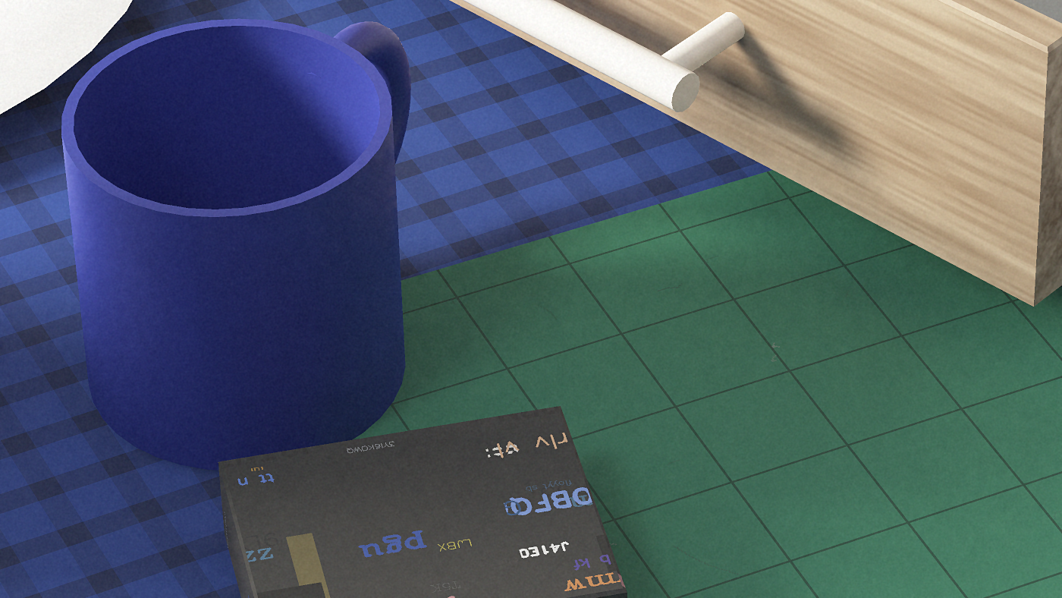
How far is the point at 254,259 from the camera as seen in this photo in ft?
3.718

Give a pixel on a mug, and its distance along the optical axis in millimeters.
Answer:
(247, 284), 1138 millimeters

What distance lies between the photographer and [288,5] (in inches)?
52.46

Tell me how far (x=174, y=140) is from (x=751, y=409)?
0.535 feet

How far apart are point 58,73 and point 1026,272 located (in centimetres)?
27.9

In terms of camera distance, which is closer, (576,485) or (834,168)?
(576,485)

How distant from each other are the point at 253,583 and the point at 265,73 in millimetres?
153

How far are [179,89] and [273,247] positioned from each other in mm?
79

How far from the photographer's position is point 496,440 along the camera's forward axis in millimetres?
1143

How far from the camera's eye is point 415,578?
110.5 centimetres

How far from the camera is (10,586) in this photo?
1.145m

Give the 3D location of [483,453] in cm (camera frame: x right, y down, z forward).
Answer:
(-1.2, 3.8, 114.0)

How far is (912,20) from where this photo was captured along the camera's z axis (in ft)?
3.827

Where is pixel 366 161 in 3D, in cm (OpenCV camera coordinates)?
(-4.0, -3.3, 114.0)

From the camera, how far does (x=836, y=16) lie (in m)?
1.186

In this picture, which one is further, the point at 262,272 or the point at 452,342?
the point at 452,342

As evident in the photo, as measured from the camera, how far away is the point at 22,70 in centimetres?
128.8
